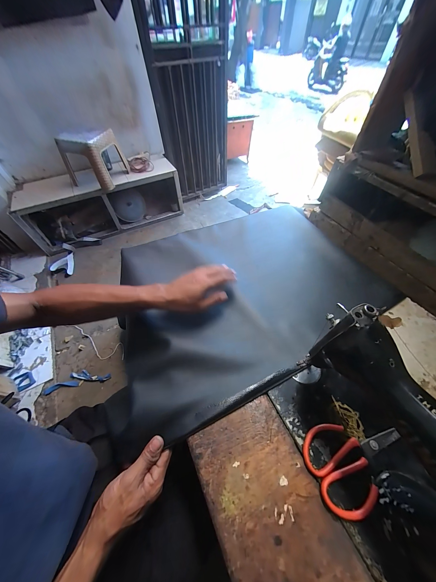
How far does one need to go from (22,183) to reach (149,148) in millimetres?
916

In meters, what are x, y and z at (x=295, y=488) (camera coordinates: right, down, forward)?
(0.109, 0.279, 0.277)

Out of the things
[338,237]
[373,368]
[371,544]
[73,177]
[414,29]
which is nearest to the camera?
[373,368]

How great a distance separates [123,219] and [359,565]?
6.279ft

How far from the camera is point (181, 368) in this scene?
370 millimetres

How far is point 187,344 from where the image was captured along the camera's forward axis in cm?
39.7

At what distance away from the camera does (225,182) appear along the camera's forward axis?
2.31 metres

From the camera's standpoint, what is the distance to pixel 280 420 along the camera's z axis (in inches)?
12.86

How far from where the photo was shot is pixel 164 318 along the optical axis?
16.98 inches

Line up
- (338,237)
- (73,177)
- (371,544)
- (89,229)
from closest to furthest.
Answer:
(371,544), (338,237), (73,177), (89,229)

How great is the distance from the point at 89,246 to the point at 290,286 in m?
1.65

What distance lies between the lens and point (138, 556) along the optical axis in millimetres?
339

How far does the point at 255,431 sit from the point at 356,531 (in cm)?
15.7

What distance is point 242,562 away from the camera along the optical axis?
235 mm

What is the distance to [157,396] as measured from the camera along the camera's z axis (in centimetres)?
34.7

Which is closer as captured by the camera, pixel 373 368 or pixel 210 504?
pixel 373 368

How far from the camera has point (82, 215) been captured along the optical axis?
1483 mm

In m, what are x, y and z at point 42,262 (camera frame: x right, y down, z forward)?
(-1.327, -0.218, 1.476)

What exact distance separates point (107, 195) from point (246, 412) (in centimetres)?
165.3

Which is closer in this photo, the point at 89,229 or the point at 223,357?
the point at 223,357

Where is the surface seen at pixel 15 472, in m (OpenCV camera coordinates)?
(-0.223, 0.200, 0.215)

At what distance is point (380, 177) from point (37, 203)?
1.80 meters

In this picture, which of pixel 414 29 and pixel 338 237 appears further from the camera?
pixel 338 237
